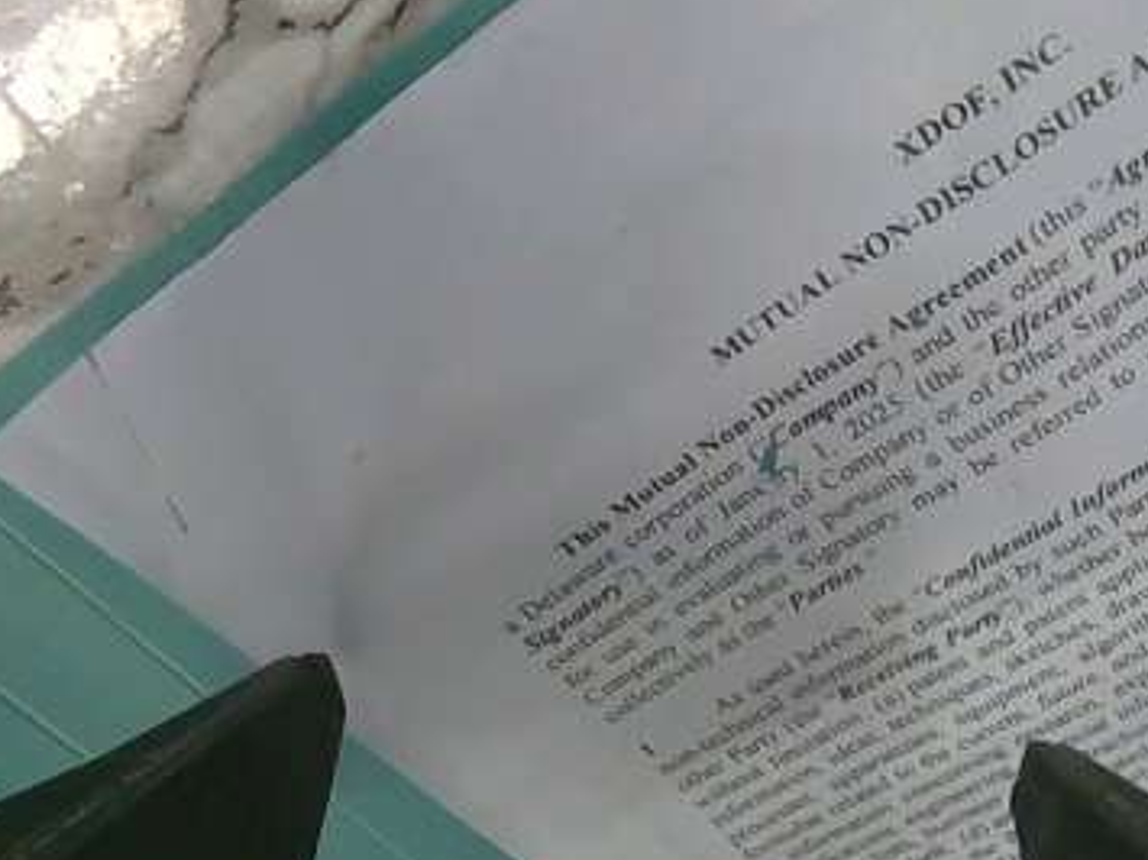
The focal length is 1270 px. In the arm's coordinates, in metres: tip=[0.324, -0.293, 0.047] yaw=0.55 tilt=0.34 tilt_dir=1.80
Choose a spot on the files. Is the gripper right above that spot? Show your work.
Files: pixel (1126, 434)
Spot straight below the gripper: (645, 658)
Offset right in the image: about 0.060 m
Offset up in the image: about 0.031 m
Image right, in the arm's axes = (cos(yaw), sin(yaw)) = (cos(0.55), sin(0.55)) = (0.853, 0.523)
Image up, in the arm's axes = (-sin(yaw), cos(yaw)) = (-0.523, 0.853)
Move = offset right * image right + offset up * image up = 0.060 * (0.853, 0.523) + 0.031 * (-0.523, 0.853) = (0.035, 0.058) m
New position = tip + move = (0.324, -0.293) + (0.035, 0.058) = (0.359, -0.235) m
Distance to move = sqrt(0.035^2 + 0.058^2) = 0.068 m
Lined up (within 0.02 m)? 0.068 >= 0.02, so no
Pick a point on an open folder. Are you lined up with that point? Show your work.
Open folder: pixel (156, 661)
Spot straight below the gripper: (645, 658)
Offset right in the image: about -0.065 m
Offset up in the image: about 0.001 m
Image right, in the arm's axes = (cos(yaw), sin(yaw)) = (cos(0.55), sin(0.55)) = (0.853, 0.523)
Image up, in the arm's axes = (-sin(yaw), cos(yaw)) = (-0.523, 0.853)
Move = offset right * image right + offset up * image up = -0.065 * (0.853, 0.523) + 0.001 * (-0.523, 0.853) = (-0.056, -0.033) m
New position = tip + move = (0.324, -0.293) + (-0.056, -0.033) = (0.268, -0.326) m
Distance to move = sqrt((-0.056)^2 + (-0.033)^2) = 0.065 m
Lined up (within 0.02 m)? 0.065 >= 0.02, so no
